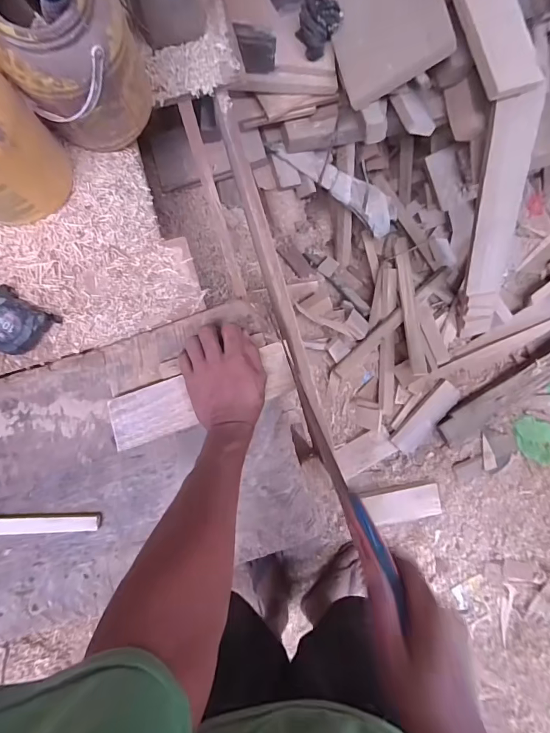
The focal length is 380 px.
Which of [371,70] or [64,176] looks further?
[371,70]

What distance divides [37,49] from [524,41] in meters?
0.782

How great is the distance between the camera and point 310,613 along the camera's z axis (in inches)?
50.37

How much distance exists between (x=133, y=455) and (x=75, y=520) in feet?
0.404

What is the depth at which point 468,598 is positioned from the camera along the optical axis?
4.302ft

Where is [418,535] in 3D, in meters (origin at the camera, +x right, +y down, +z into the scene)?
(0.458, 0.540, 1.286)

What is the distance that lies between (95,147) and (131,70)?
13.3cm

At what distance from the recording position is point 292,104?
0.769 meters

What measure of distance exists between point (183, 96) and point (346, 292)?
28.67 inches

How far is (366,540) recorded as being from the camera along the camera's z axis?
37.9 centimetres

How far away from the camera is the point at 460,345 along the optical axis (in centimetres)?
119.8

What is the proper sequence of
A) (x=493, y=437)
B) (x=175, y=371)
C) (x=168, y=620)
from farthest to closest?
(x=493, y=437) → (x=175, y=371) → (x=168, y=620)

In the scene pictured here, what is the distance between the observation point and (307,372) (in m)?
0.614

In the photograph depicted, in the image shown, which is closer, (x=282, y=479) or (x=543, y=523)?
(x=282, y=479)

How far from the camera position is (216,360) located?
19.34 inches

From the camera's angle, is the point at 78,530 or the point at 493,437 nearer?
the point at 78,530

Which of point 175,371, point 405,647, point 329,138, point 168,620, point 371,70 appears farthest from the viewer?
point 329,138

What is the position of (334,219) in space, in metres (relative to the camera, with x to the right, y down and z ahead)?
(0.178, -0.448, 1.122)

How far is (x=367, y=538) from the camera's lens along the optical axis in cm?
37.8

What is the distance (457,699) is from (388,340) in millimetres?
899

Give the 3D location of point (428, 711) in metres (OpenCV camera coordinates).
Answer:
(0.119, 0.268, 0.322)

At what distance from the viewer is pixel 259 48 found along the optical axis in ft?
2.272

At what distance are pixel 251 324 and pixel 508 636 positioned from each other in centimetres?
143.3
